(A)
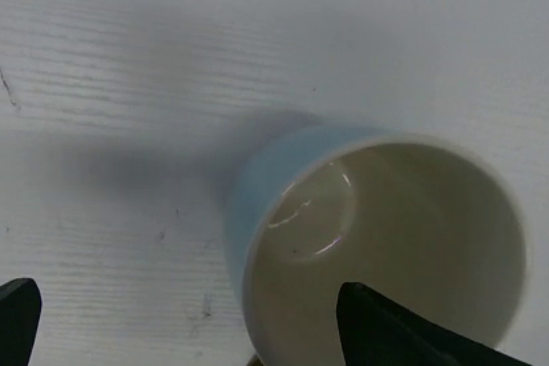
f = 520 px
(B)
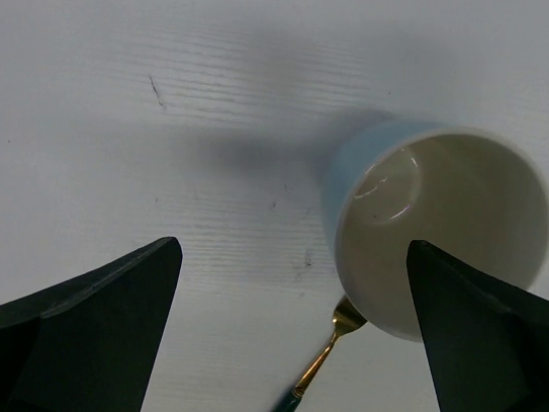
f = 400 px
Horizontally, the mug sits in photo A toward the right.
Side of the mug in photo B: right.
